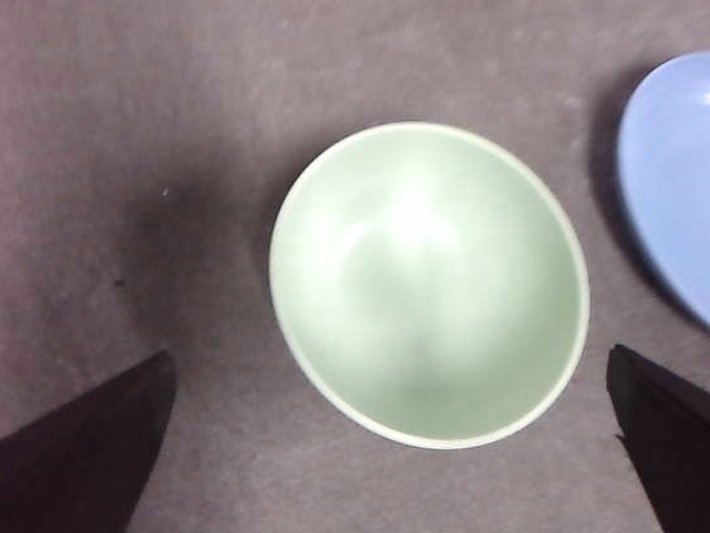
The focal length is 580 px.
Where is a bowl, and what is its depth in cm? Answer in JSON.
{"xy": [430, 282], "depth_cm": 29.3}
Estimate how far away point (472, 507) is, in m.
0.27
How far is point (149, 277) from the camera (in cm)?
26.2
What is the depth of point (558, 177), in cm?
34.3
